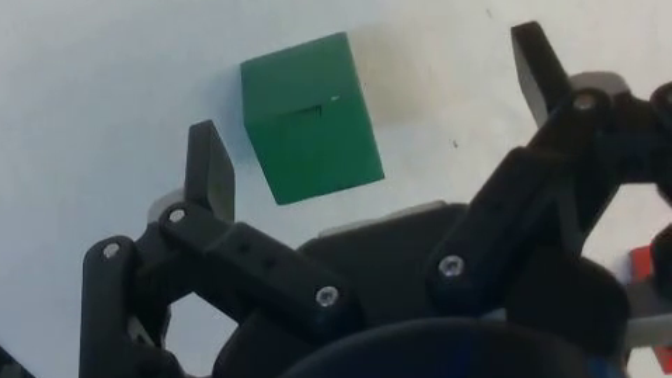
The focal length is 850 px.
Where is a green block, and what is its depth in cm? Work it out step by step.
Pixel: (310, 118)
Edge pixels: (287, 50), (327, 193)
Apparent size = √((327 - 287)² + (193 - 50)²) = 148 px
Real size ≈ 6.7 cm
Depth = focal length · real size / apparent size = 850 · 6.7 / 148 = 38.5 cm
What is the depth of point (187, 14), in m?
0.38
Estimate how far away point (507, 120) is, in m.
0.41
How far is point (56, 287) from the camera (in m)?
0.49
